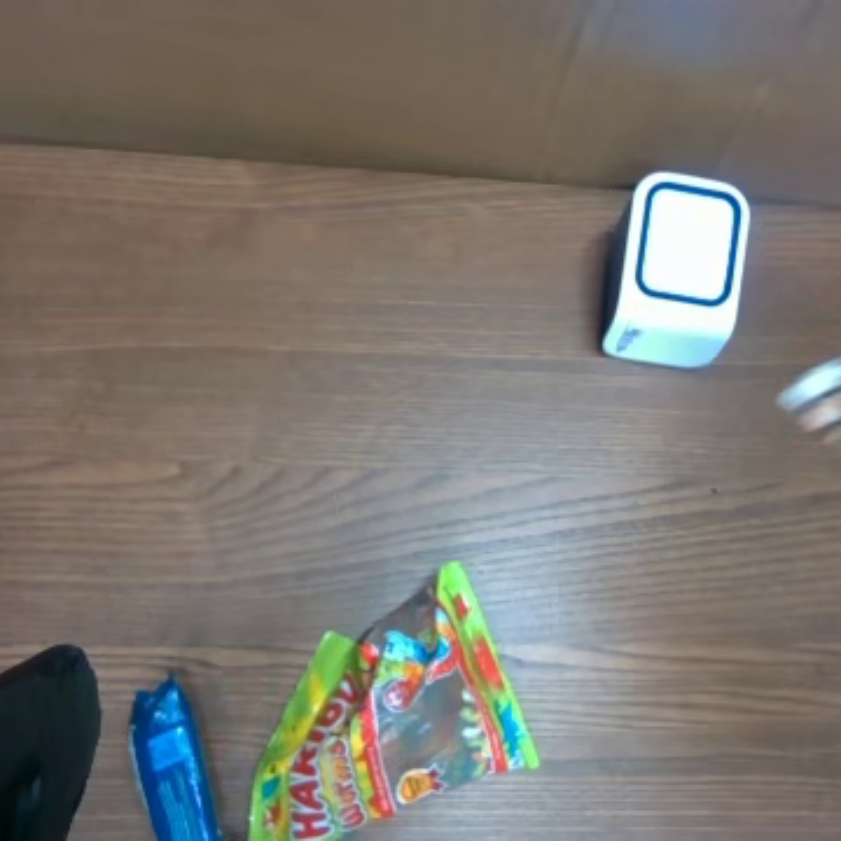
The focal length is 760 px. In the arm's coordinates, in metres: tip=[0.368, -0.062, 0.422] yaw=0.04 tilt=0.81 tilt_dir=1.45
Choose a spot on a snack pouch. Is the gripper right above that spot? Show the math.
Snack pouch: pixel (402, 723)
Where the gripper would land: (377, 692)
Error right in the picture ≈ 0.016 m
Error up in the picture ≈ -0.017 m
Picture right, in the arm's axes = (cos(yaw), sin(yaw)) = (cos(0.04), sin(0.04)) = (0.999, 0.040)
Picture up, in the arm's axes = (-sin(yaw), cos(yaw)) = (-0.040, 0.999)
Move = error right × picture right + error up × picture up = 0.016 × (0.999, 0.040) + (-0.017) × (-0.040, 0.999) = (0.017, -0.016) m
Target = tip + move = (0.368, -0.062) + (0.017, -0.016) = (0.385, -0.078) m
Distance to move = √(0.017² + (-0.016)²) = 0.023 m
Lined up (within 0.02 m)? 0.023 ≥ 0.02, so no
